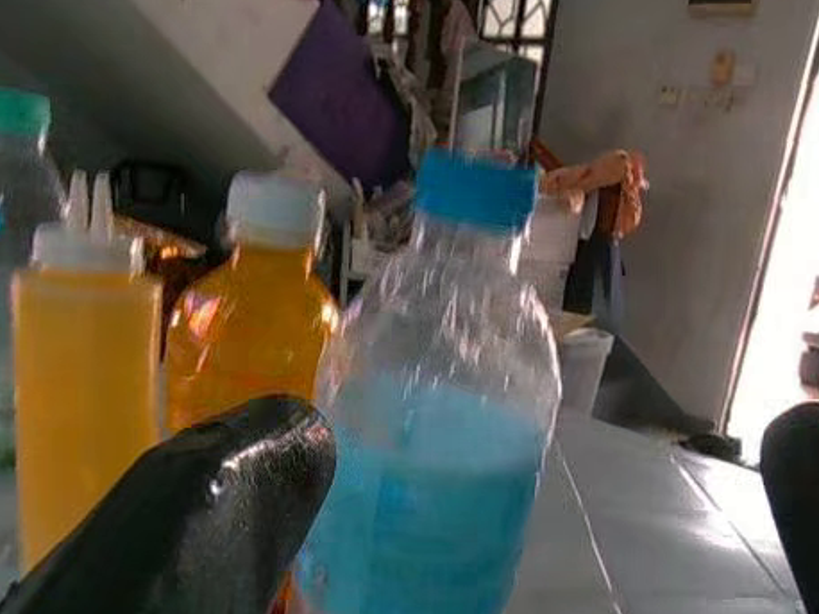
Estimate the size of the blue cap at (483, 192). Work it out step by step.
Actual size ≈ 2.9 cm
Edge pixels: (417, 179), (534, 203)
Size in pixels = √((534 - 417)² + (203 - 179)²) = 119 px
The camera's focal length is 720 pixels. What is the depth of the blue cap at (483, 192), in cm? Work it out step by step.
Depth = focal length · actual size / size in pixels = 720 · 2.9 / 119 = 17.5 cm
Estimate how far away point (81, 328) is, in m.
0.260
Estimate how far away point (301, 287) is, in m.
0.234
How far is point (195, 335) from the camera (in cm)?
22.7
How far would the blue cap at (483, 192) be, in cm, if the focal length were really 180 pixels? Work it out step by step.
Depth = focal length · actual size / size in pixels = 180 · 2.9 / 119 = 4.4 cm
